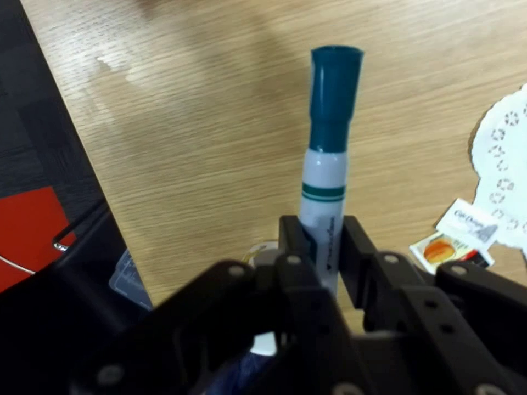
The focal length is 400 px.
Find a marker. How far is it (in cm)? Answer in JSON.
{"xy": [337, 61], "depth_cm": 12.9}
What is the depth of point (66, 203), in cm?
140.6
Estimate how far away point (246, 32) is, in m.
0.370
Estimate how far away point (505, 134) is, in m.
0.363
